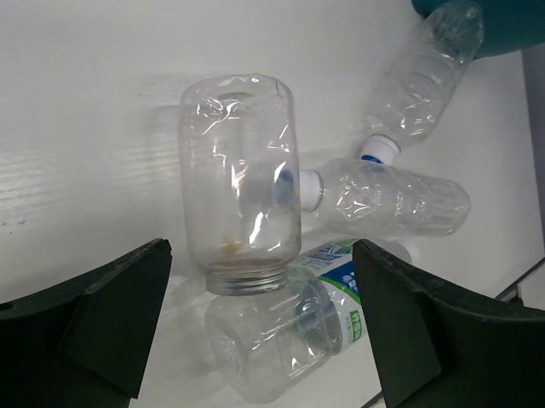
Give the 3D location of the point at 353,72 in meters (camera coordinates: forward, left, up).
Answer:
(0.326, -0.078, 0.134)

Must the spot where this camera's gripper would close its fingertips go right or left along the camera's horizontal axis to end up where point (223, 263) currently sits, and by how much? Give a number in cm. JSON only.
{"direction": "left", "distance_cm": 2.3}

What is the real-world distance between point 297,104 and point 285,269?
0.148 meters

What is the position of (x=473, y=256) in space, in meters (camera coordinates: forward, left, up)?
(0.456, -0.275, -0.066)

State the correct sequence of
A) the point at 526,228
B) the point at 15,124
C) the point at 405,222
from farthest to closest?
the point at 526,228, the point at 405,222, the point at 15,124

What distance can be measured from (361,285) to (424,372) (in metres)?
0.059

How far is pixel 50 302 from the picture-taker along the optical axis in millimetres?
79

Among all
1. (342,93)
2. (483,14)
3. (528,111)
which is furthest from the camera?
(528,111)

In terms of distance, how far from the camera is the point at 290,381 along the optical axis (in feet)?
0.653

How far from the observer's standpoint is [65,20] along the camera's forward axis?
189 mm

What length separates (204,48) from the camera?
237 mm

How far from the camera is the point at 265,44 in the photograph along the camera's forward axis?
0.268m

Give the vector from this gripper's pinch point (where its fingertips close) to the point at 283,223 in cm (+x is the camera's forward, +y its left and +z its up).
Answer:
(5.6, -1.1, 0.7)

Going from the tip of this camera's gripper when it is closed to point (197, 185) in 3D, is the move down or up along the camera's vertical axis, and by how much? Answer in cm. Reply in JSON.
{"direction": "up", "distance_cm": 3.0}

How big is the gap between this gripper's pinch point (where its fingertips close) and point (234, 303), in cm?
6.7

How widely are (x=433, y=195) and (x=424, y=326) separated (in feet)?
0.783

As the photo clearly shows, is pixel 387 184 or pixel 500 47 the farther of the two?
pixel 500 47

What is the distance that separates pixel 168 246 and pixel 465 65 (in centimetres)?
34.6

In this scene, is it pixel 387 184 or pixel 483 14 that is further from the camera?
pixel 483 14

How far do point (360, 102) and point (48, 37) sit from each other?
25.7cm

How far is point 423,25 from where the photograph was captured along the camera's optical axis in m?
0.375

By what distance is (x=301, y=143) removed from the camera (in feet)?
0.936

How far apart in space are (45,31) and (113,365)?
18.7 cm

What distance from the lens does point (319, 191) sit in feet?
0.772

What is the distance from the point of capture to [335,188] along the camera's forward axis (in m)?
0.242

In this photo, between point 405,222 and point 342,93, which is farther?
point 342,93

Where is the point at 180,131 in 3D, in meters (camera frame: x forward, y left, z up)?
(0.218, 0.062, 0.051)
